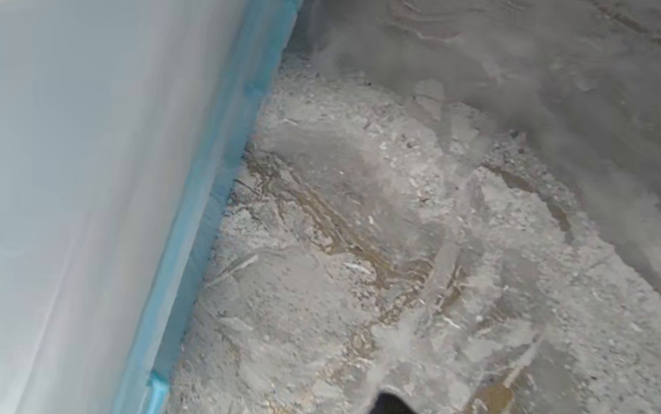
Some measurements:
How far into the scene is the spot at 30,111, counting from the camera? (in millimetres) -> 148 mm
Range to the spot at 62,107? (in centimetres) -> 15 cm
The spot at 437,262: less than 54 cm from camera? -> yep
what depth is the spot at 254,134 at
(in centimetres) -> 27 cm
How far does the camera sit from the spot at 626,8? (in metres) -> 0.27 m
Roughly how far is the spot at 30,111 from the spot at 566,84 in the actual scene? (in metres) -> 0.22 m
